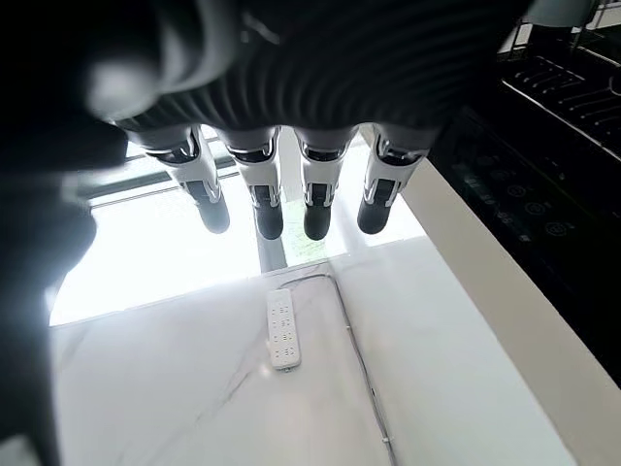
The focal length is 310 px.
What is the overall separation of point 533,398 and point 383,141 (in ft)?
0.61

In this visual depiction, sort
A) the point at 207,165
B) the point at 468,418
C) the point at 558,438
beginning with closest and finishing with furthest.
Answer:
the point at 207,165 < the point at 558,438 < the point at 468,418

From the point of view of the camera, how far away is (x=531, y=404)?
0.18m

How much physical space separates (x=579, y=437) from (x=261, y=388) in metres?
0.61

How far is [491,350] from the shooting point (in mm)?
210

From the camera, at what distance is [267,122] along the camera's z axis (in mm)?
68

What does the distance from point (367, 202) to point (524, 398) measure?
16.0cm

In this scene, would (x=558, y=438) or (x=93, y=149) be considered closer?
(x=93, y=149)

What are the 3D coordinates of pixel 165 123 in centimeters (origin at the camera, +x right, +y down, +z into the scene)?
(-2.9, -2.8, 6.9)

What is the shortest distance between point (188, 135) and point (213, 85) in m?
0.03

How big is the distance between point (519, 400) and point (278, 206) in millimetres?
195

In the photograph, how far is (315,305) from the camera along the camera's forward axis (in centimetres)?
78.2

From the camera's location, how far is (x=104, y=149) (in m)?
0.06

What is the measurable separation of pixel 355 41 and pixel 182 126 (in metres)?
0.04

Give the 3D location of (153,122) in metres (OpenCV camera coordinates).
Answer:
(-0.031, -0.028, 0.068)

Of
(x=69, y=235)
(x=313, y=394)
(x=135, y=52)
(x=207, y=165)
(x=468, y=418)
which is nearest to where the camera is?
(x=135, y=52)

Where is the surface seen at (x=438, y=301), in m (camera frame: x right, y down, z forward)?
(0.141, 0.053, 0.307)

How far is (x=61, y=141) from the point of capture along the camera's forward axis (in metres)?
0.06

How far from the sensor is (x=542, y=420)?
174 millimetres

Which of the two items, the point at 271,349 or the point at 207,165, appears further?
the point at 271,349

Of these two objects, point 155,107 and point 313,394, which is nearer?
point 155,107

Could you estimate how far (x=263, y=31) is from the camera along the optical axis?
46mm

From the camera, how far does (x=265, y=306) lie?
0.81 metres
